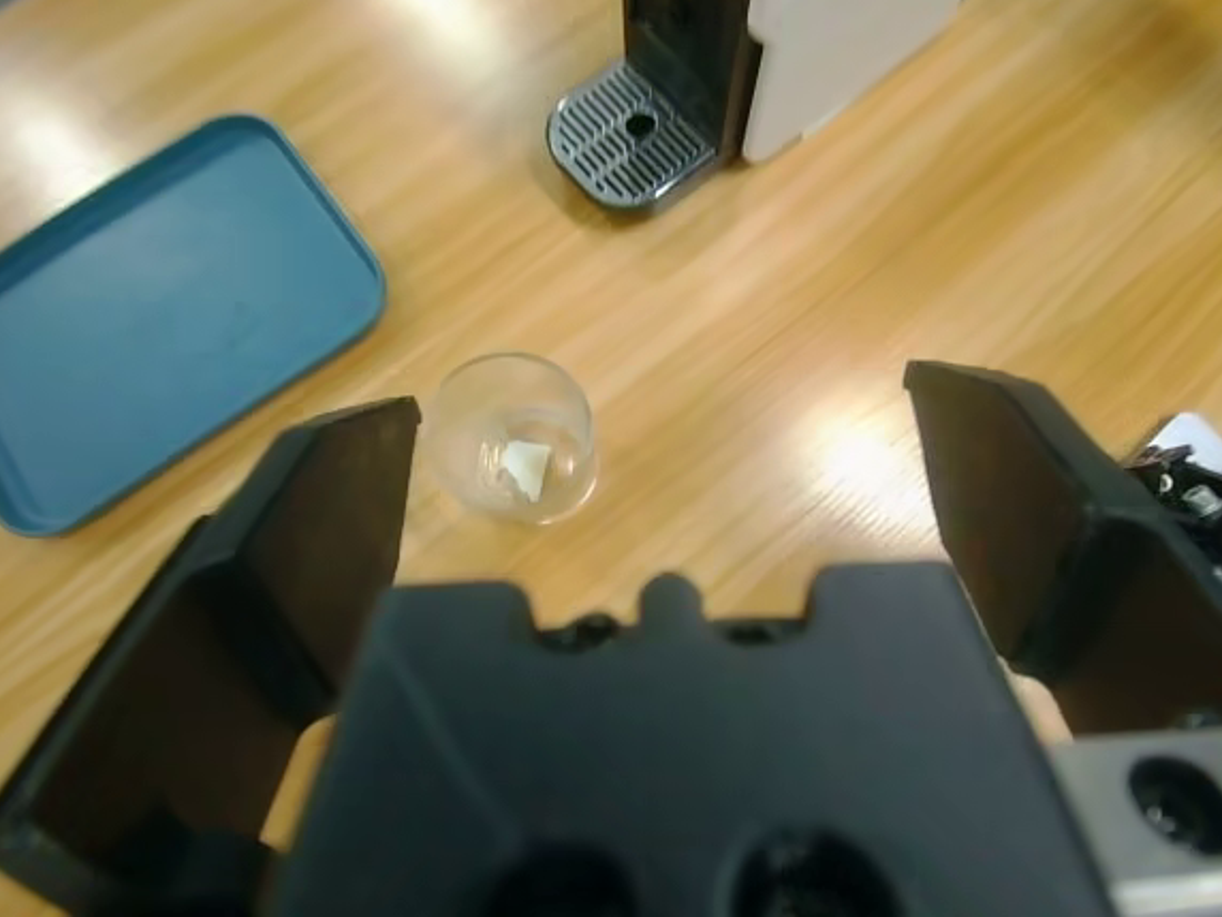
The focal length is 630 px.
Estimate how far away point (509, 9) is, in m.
0.41
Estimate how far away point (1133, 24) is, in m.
0.42
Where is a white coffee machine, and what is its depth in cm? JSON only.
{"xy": [770, 3], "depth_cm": 26.8}
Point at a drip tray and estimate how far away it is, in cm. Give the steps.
Location: (618, 137)
Edges: (572, 92), (672, 192)
Apparent span = √((672 - 572)² + (192 - 92)²) = 141 px
Actual span ≈ 8.5 cm
Depth = focal length · actual span / apparent span = 630 · 8.5 / 141 = 38.0 cm
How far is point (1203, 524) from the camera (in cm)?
30.9
